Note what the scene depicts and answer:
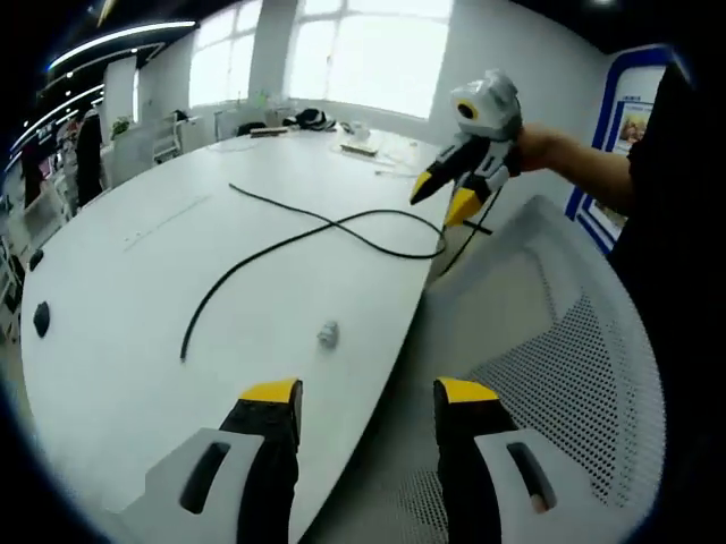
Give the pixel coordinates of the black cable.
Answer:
(285, 243)

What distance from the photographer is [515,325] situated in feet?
0.66

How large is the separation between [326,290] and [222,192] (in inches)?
17.50

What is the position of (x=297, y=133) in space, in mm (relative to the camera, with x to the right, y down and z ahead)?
(-409, -825, 1194)

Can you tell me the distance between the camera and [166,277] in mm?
298

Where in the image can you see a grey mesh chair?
(545, 341)

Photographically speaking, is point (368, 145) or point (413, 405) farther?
point (368, 145)

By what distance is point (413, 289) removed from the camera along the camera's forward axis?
38.6cm

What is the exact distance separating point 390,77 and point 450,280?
223.5 cm

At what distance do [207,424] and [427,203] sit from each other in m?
0.70

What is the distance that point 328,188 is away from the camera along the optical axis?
2.033ft

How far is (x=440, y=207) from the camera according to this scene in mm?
664

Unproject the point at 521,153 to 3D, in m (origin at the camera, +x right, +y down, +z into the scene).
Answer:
(0.190, -0.149, 0.225)

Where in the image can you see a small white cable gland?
[327,333]

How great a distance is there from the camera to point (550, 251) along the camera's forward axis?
0.655 ft

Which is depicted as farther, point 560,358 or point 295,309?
point 295,309

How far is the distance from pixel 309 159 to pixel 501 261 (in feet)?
2.57

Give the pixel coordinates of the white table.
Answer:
(137,307)

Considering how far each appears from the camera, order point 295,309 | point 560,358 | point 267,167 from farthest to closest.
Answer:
point 267,167
point 295,309
point 560,358

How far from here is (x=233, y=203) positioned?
0.49 m

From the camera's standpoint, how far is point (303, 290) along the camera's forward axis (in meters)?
0.34
